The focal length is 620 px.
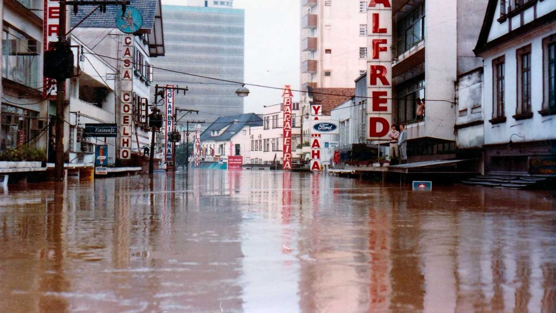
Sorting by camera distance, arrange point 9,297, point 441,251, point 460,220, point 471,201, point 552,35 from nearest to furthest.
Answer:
point 9,297
point 441,251
point 460,220
point 471,201
point 552,35

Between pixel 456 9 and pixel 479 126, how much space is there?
235 inches

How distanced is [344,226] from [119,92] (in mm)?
38453

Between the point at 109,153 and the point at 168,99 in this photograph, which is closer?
the point at 109,153

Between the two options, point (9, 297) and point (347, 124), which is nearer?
point (9, 297)

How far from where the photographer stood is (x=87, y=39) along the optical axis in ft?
154

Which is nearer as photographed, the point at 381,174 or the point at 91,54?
the point at 381,174

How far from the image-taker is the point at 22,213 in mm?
9586

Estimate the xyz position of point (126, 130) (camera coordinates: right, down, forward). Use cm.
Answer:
(-1091, -190, 4472)

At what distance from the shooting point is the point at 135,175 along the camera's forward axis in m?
40.3

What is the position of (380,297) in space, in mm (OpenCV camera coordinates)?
(681, 939, 4148)

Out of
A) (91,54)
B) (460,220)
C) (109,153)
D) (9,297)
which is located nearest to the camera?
(9,297)

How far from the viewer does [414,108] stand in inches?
1252

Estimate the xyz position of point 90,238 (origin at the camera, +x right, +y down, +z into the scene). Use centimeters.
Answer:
(-208, 91, 690)

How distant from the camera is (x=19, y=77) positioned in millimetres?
25266

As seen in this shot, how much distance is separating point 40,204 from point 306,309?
344 inches

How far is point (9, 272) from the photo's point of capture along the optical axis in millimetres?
4949

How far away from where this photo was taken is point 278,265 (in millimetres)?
5312

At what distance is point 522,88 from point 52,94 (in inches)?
726

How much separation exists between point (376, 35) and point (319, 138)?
86.7ft

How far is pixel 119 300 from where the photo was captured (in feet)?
13.1

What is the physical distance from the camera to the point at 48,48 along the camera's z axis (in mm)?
24219

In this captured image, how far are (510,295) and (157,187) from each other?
1613 centimetres
